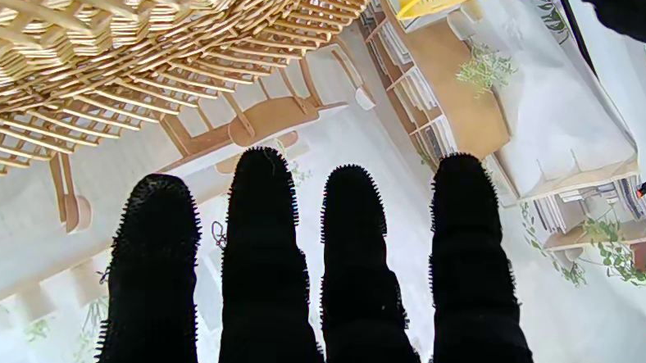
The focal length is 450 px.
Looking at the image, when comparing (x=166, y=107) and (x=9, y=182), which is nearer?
(x=166, y=107)

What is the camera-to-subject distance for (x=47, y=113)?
1.092ft

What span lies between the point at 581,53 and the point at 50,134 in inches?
49.06

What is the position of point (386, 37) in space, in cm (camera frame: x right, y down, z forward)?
(14.7, -33.1, 99.7)

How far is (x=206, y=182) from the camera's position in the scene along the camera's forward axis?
693 millimetres

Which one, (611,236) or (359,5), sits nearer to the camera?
(359,5)

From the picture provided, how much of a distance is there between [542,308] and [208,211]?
30.59 inches

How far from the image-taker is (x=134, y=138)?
2.193 feet

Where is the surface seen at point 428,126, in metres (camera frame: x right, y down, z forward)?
(0.239, -0.124, 0.986)

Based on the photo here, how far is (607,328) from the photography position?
107.6 cm

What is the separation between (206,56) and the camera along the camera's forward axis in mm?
366

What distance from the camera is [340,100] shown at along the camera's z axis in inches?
34.32

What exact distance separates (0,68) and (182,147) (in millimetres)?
397

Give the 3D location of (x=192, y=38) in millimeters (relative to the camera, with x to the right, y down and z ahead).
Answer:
(-100, -112, 352)

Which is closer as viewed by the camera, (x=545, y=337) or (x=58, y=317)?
(x=58, y=317)

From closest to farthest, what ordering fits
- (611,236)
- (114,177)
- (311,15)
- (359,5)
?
1. (359,5)
2. (311,15)
3. (114,177)
4. (611,236)

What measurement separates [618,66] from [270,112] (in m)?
1.664

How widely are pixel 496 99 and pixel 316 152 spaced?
0.536 meters

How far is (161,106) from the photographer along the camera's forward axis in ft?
1.212

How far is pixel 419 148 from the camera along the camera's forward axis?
3.178ft

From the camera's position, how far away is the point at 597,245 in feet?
3.658

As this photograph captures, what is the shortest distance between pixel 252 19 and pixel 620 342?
3.995ft

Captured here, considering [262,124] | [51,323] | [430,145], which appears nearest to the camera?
[51,323]
